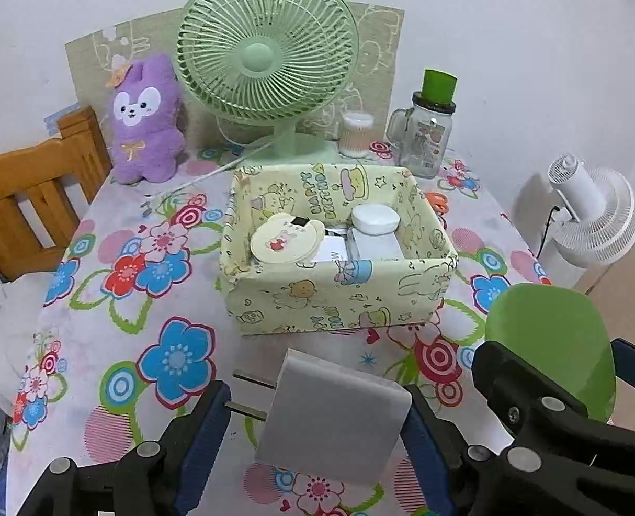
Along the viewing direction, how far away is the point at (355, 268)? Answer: The distance between the lens and the point at (355, 268) is 9.5 inches.
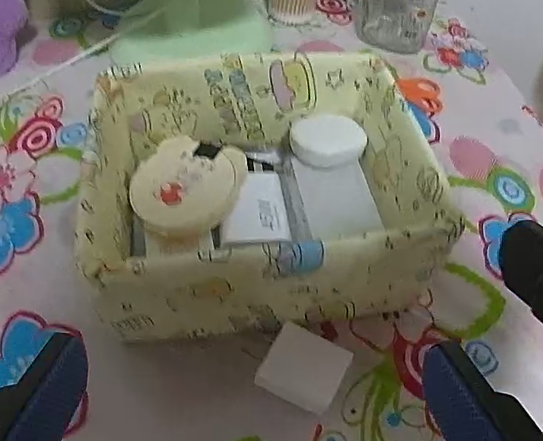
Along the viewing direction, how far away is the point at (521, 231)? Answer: The distance between the lens and the point at (521, 231) is 4.2 inches.
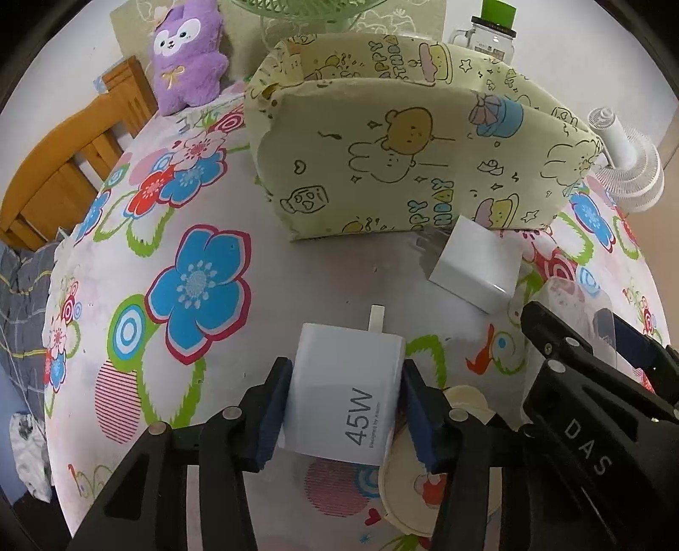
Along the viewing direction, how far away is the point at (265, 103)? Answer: The distance between the lens and the point at (265, 103) is 2.7 inches.
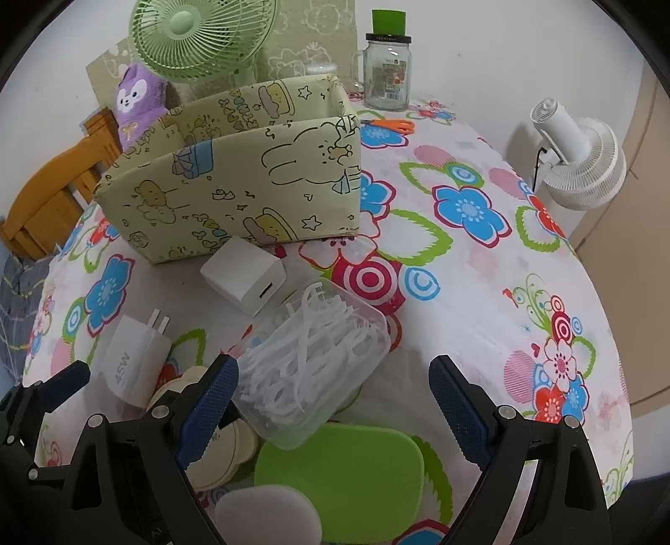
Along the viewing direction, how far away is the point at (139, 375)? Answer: The distance between the lens and the point at (139, 375) is 4.9 inches.
